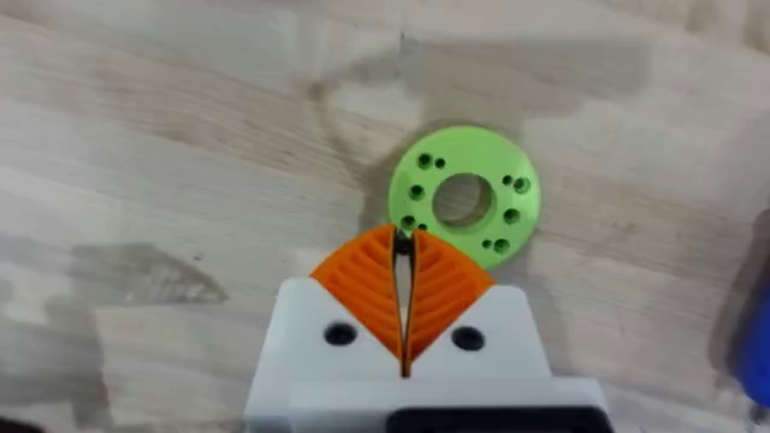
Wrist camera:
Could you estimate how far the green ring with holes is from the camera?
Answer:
about 265 mm
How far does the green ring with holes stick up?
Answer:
about 21 mm
